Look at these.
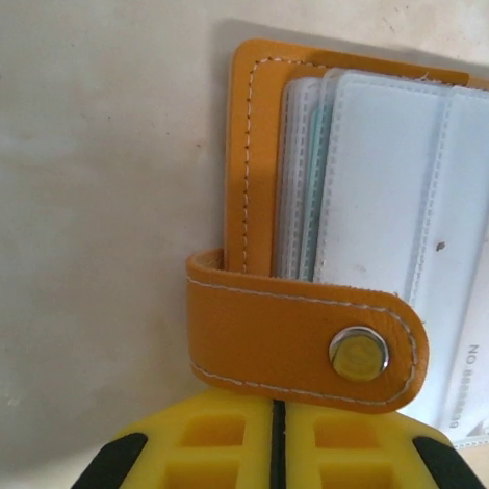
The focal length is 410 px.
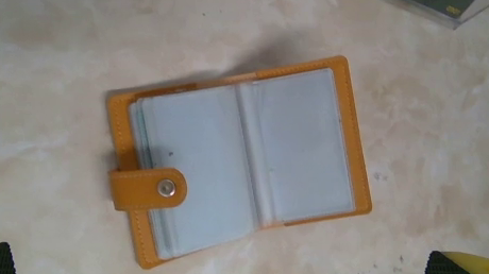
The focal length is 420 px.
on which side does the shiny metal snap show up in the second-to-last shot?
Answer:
right
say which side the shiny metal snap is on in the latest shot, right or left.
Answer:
left
